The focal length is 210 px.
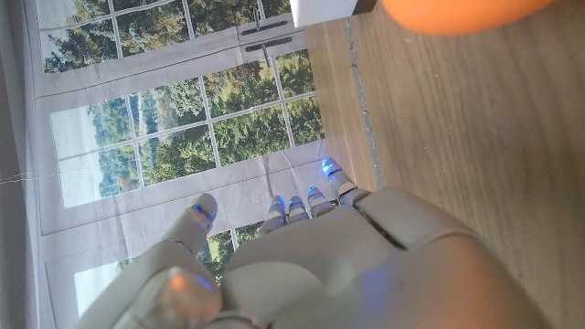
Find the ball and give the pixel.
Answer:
[457,14]

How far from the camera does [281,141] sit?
53.2 centimetres

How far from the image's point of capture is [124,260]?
49.9 cm

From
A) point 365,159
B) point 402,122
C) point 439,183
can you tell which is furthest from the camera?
point 365,159

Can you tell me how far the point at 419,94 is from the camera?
16.7 cm

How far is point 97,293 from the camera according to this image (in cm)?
49.2

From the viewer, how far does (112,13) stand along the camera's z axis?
556mm

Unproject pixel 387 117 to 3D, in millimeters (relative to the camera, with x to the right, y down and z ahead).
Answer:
(107, -51, 221)

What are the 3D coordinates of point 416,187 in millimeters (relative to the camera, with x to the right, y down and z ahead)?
(122, 16, 194)

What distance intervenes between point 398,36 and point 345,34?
0.129 meters

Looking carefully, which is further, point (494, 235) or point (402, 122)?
point (402, 122)

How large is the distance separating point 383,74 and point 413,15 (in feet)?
0.495

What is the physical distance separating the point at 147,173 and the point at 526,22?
0.633 meters

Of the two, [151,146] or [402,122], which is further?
[151,146]

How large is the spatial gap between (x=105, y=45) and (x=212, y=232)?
21.36 inches

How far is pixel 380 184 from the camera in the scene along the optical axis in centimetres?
26.5

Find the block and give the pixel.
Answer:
(325, 9)

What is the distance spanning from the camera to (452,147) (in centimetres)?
14.5

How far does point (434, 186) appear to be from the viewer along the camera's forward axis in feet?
0.556
